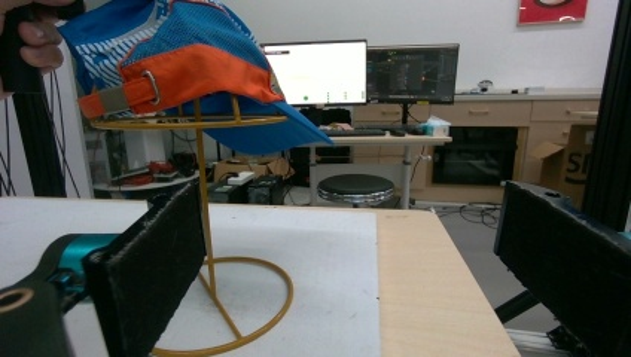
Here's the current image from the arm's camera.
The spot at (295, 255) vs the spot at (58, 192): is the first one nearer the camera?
yep
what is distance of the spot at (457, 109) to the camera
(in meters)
As far as I can tell, the spot at (457, 109) is 2.448 m from the camera.
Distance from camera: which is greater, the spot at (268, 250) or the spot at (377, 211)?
Out of the spot at (268, 250) and the spot at (377, 211), the one further from the camera is the spot at (377, 211).
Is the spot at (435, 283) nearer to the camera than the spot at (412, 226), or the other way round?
Out of the spot at (412, 226) and the spot at (435, 283), closest to the camera is the spot at (435, 283).
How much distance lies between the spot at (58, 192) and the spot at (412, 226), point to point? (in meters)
The spot at (58, 192) and the spot at (412, 226) sit about 1.562 m from each other.
